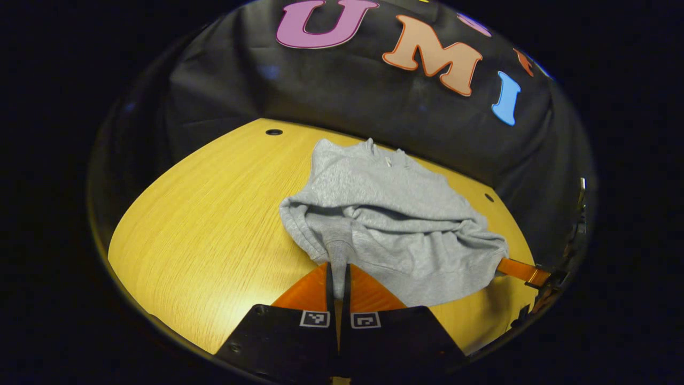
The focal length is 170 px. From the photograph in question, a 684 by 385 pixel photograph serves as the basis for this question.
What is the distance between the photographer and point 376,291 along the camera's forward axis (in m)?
0.094

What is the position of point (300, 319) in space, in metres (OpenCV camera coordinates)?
(-0.020, 0.067, 0.059)

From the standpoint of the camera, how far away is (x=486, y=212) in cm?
40.2

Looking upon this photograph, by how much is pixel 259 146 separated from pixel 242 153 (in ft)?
0.173

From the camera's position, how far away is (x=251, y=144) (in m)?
0.378

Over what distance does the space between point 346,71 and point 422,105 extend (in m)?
0.269

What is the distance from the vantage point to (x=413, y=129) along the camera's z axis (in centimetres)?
50.0

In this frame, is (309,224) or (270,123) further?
(270,123)

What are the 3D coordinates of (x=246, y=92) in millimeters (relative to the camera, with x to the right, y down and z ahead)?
(-351, -427, 441)

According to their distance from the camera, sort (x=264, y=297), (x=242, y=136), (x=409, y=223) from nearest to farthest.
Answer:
(x=264, y=297) → (x=409, y=223) → (x=242, y=136)

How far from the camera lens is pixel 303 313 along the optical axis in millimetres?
65

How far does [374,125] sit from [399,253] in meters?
0.472

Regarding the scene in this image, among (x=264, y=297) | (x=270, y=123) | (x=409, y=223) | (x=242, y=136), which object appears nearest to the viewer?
(x=264, y=297)

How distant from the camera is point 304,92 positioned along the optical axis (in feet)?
1.500

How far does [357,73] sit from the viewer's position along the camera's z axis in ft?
1.281

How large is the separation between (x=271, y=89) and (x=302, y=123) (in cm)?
19.6

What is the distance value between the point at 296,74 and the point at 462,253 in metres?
0.679

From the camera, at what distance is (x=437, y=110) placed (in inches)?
17.10

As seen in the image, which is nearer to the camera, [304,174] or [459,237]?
[459,237]

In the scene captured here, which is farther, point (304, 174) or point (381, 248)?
point (304, 174)

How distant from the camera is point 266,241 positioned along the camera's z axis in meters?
0.190

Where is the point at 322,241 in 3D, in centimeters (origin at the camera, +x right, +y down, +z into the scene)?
(-2.0, 5.4, 17.0)

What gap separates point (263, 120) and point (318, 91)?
0.237 m
